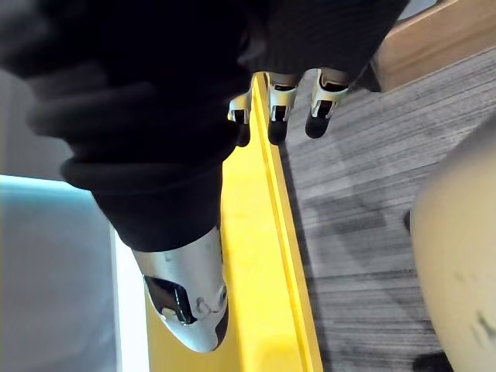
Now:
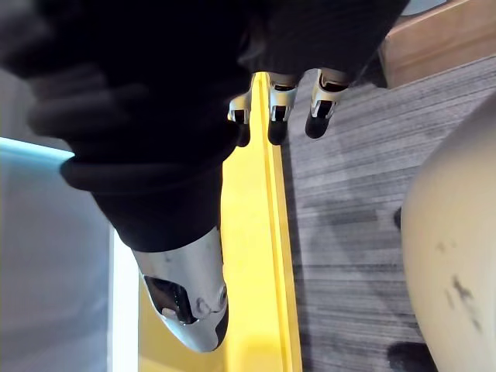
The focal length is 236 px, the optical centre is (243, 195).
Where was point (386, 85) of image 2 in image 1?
[380, 90]
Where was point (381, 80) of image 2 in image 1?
[375, 86]
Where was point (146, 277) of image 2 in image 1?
on the gripper
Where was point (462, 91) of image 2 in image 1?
[457, 89]
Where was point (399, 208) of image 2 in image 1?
[408, 213]
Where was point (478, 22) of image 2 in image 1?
[468, 21]
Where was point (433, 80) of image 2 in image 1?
[427, 80]
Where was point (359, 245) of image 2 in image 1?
[370, 252]
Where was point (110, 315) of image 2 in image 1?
[119, 344]
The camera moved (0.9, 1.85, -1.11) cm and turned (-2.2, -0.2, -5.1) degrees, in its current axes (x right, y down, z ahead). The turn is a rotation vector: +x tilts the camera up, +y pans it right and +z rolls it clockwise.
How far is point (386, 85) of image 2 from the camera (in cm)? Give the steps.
Match in image 1: (380, 90)
Lens distortion: small
Corrected for the turn = (380, 90) rotated by (2.2, 0.2, 5.1) degrees = (393, 92)
Parallax in x = 393 - 386 = 7 px, too small to triangulate
Depth by eye ≈ 59.1 cm
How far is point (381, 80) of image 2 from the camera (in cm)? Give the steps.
Match in image 1: (375, 86)
Lens distortion: small
Corrected for the turn = (375, 86) rotated by (2.2, 0.2, 5.1) degrees = (388, 87)
Parallax in x = 388 - 381 = 7 px, too small to triangulate
Depth by eye ≈ 60.1 cm
